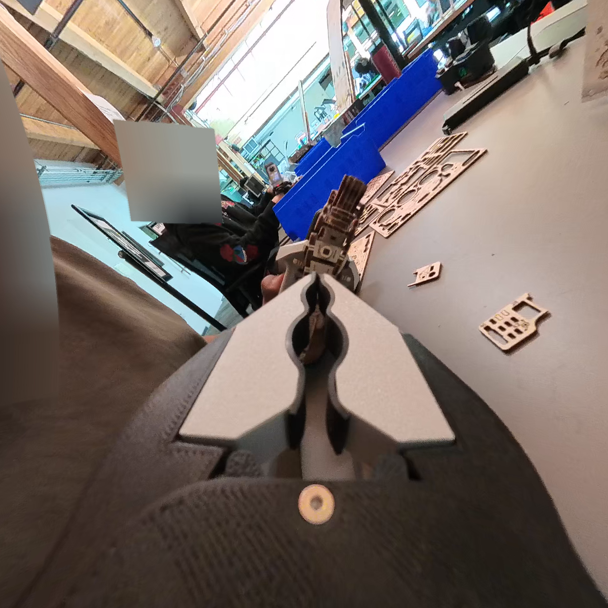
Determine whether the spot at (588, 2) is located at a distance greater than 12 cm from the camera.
Yep.
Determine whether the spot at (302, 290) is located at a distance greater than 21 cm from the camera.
Nope.
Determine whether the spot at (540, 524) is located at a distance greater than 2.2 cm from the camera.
Yep.
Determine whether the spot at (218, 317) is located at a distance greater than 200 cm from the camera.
Yep.
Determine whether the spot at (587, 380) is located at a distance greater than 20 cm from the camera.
Nope.
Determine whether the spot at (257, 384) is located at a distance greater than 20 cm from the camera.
Nope.
